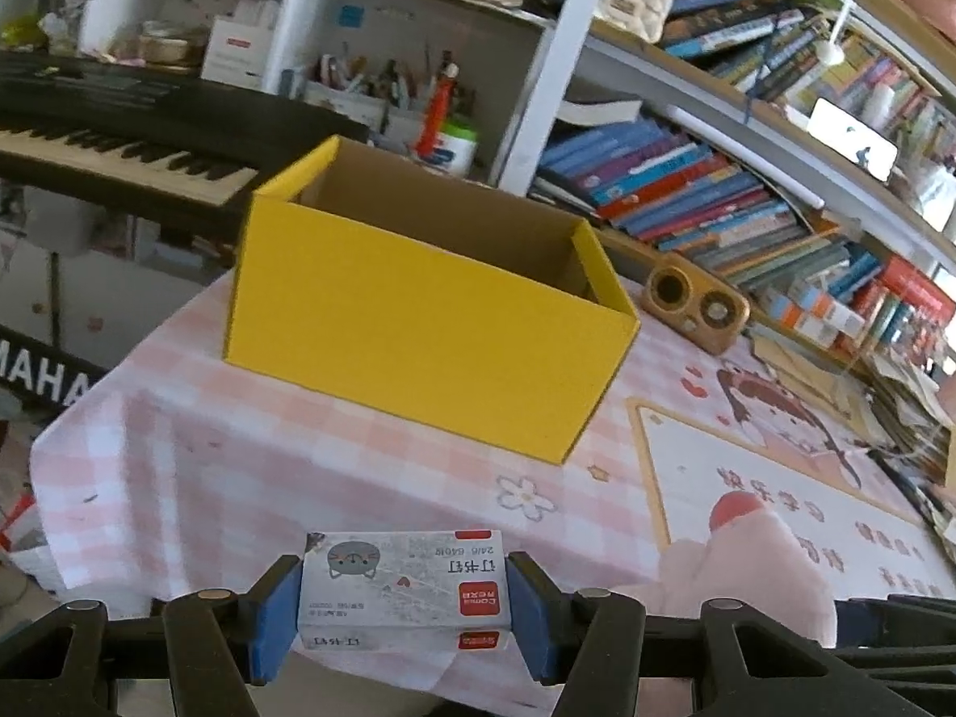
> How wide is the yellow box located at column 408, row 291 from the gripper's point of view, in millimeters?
Approx. 234 mm
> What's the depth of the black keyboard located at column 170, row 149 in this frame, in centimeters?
Approx. 64.8 cm
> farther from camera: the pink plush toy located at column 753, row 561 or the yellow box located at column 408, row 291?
The yellow box
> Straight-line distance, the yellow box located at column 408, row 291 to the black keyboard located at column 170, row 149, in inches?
Approx. 19.8 in
